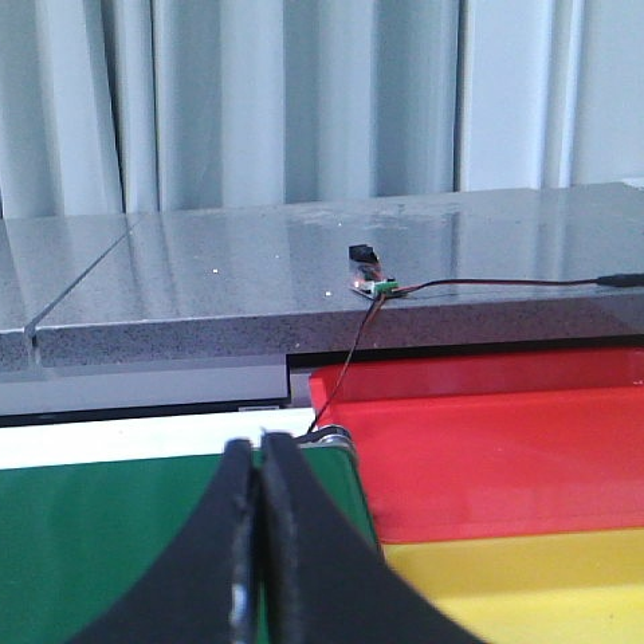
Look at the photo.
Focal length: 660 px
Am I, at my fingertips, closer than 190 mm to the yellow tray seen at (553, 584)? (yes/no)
No.
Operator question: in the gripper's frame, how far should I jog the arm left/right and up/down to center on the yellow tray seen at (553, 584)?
163 mm right and 205 mm down.
